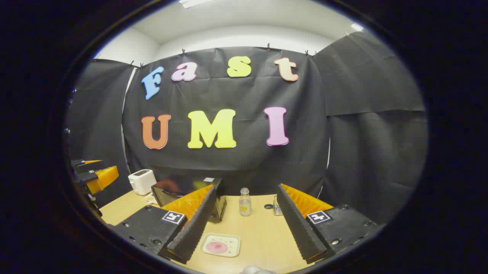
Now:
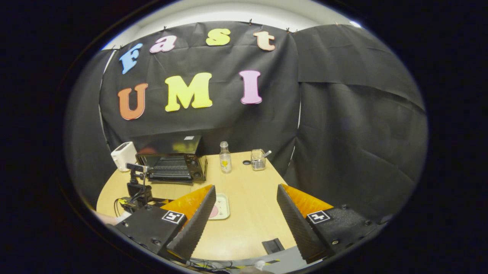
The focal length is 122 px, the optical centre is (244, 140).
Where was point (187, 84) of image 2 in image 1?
[210, 121]
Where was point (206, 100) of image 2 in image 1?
[230, 140]
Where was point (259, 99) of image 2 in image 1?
[286, 140]
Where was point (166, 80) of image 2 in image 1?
[189, 115]
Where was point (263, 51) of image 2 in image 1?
[286, 82]
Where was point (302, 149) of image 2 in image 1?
[330, 188]
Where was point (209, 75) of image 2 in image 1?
[232, 112]
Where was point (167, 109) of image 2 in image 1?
[189, 145]
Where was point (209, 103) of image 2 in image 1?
[233, 144]
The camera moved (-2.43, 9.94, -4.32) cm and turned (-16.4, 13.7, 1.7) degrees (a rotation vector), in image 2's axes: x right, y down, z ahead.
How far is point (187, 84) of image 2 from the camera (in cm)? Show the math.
Match in image 1: (210, 121)
Lens distortion: too large to triangulate
Depth: about 78.1 cm
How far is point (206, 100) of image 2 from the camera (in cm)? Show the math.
Match in image 1: (230, 140)
Lens distortion: too large to triangulate
Depth: about 85.4 cm
